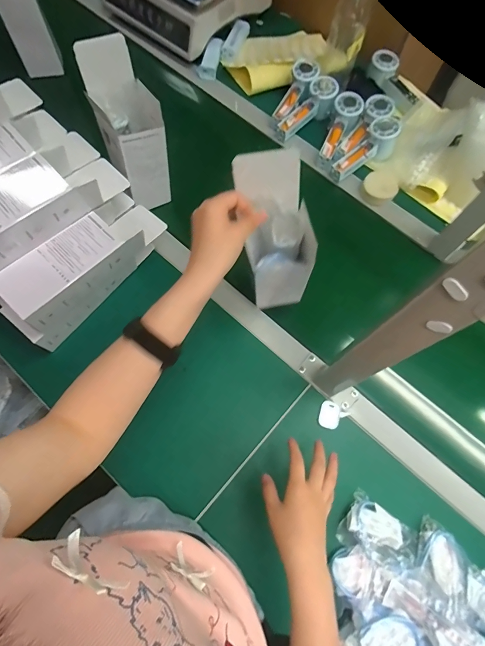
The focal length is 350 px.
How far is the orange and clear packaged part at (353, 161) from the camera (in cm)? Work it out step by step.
Endpoints: (330, 178), (376, 143)
Physical span ≈ 11.3 cm
Apparent span = √((376 - 330)² + (178 - 143)²) = 58 px
Distance from the camera = focal length × physical span / apparent span = 350 × 11.3 / 58 = 68.2 cm
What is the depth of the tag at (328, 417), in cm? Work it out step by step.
Endpoints: (328, 400), (328, 429)
Physical span ≈ 4.5 cm
Apparent span = 429 - 400 = 29 px
Distance from the camera = focal length × physical span / apparent span = 350 × 4.5 / 29 = 54.3 cm
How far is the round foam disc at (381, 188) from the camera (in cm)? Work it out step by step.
Endpoints: (359, 188), (399, 188)
Physical span ≈ 7.7 cm
Apparent span = 399 - 359 = 40 px
Distance from the camera = focal length × physical span / apparent span = 350 × 7.7 / 40 = 67.4 cm
